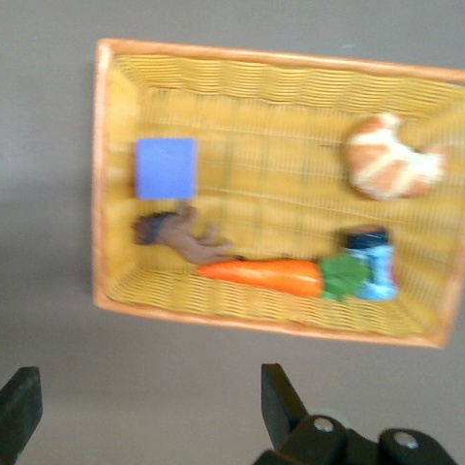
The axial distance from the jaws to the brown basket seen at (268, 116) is 289 mm.
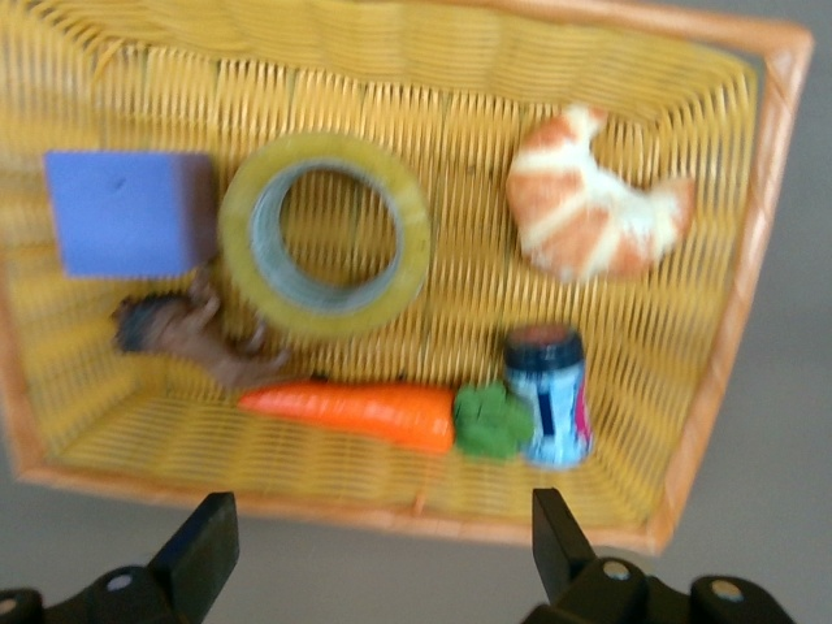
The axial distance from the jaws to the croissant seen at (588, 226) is 106 mm.
